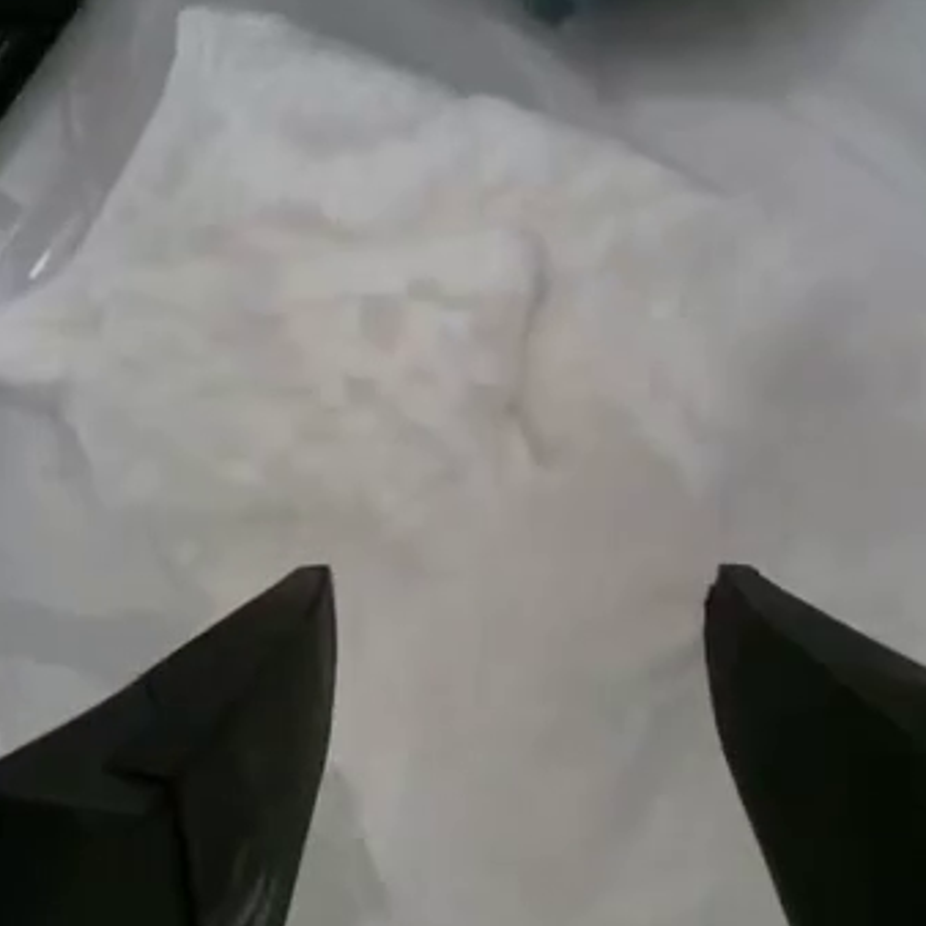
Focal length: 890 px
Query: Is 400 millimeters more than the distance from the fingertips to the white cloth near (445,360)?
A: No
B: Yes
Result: B: Yes
